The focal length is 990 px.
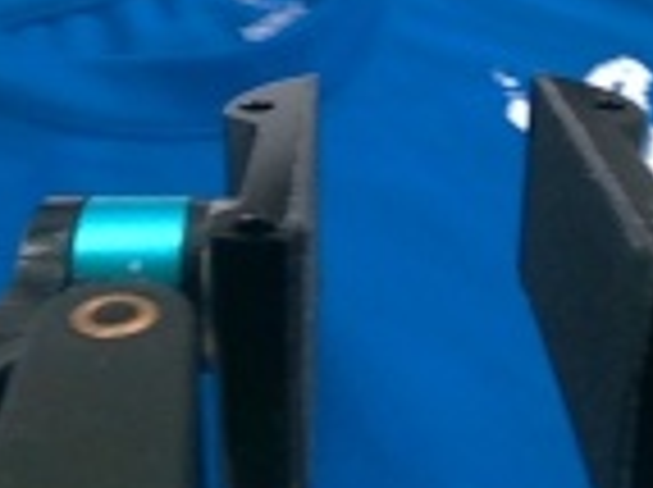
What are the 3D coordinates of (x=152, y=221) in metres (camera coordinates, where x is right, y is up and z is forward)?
(-0.015, 0.002, 0.087)

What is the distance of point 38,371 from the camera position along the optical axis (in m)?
0.068

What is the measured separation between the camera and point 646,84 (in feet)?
0.897

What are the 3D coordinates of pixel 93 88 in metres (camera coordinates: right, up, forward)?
(-0.044, 0.030, 0.188)

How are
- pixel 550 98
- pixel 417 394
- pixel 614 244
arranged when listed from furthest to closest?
1. pixel 417 394
2. pixel 550 98
3. pixel 614 244

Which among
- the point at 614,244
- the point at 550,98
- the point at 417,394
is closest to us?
the point at 614,244

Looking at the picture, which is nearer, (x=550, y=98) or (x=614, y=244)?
(x=614, y=244)

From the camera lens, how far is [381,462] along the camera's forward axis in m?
0.174

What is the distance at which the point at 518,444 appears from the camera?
0.189 metres

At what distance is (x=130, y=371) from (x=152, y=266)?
1.8cm

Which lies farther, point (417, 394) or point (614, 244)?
point (417, 394)

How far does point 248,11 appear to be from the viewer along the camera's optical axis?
21.7 centimetres

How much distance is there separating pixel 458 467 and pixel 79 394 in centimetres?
12.4

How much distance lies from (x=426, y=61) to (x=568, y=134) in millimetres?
143

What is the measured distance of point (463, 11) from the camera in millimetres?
257

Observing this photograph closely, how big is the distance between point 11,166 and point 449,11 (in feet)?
0.416

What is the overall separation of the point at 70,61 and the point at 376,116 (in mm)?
68

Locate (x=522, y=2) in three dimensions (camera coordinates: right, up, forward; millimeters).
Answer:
(55, 68, 271)

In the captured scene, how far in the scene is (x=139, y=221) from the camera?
87 millimetres

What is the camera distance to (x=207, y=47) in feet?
0.656

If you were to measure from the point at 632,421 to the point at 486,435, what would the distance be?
3.98 inches

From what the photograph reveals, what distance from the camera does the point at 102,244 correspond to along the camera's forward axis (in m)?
0.085
